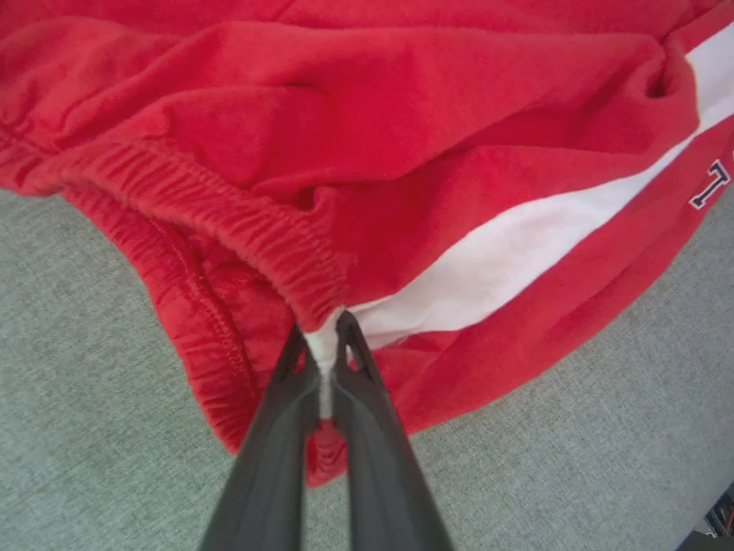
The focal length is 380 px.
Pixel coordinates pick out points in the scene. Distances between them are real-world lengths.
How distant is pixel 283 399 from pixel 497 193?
9.9 centimetres

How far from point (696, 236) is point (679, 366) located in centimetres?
5.9

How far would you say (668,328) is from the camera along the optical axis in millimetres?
173

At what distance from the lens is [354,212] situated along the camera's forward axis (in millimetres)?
125

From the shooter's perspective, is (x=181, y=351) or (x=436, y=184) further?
(x=436, y=184)

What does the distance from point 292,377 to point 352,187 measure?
0.228ft

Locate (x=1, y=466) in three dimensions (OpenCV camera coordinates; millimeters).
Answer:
(-121, 64, 116)

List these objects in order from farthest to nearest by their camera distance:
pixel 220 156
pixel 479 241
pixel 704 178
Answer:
pixel 704 178 → pixel 479 241 → pixel 220 156

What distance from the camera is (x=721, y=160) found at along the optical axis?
0.172 meters

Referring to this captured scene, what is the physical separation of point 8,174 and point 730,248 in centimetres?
29.0

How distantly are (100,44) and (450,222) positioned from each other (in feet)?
0.414

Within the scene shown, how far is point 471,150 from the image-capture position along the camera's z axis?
133 mm

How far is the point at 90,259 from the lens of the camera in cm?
12.8

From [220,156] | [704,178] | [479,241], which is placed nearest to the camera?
[220,156]

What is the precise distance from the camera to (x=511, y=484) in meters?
0.152

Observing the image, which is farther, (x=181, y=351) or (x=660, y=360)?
(x=660, y=360)

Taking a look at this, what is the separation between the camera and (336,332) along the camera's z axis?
0.302 feet

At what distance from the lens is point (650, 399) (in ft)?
0.556

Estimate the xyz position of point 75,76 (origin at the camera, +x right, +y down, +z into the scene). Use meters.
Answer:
(-0.091, -0.062, 0.109)

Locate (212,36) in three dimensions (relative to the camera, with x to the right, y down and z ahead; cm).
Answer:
(-4.9, -7.5, 11.4)

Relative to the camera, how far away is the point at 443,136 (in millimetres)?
126

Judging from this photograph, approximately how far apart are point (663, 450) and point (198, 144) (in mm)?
221

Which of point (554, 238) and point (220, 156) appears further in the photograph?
point (554, 238)
